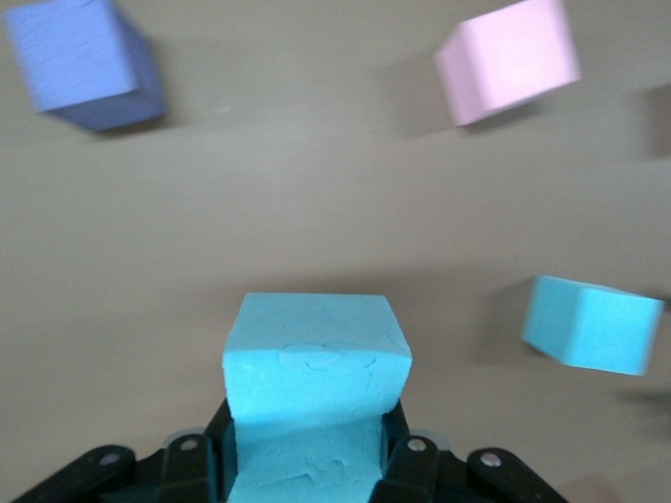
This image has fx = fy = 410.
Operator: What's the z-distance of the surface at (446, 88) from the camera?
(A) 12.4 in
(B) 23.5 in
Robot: (A) 12.4 in
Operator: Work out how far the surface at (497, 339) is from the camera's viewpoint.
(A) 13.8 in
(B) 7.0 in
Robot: (A) 13.8 in
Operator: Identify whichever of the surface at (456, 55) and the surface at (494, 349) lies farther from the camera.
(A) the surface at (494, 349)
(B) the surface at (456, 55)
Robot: (A) the surface at (494, 349)
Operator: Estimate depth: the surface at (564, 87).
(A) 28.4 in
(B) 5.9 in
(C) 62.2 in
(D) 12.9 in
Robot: (D) 12.9 in
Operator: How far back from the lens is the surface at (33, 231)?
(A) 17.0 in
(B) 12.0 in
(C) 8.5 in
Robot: (B) 12.0 in
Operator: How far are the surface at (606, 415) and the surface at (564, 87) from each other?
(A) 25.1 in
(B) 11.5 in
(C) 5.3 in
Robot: (B) 11.5 in
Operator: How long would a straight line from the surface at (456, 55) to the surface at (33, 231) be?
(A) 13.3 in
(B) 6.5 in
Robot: (A) 13.3 in
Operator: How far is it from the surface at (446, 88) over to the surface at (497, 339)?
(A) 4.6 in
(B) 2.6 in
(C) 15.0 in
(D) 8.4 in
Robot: (D) 8.4 in
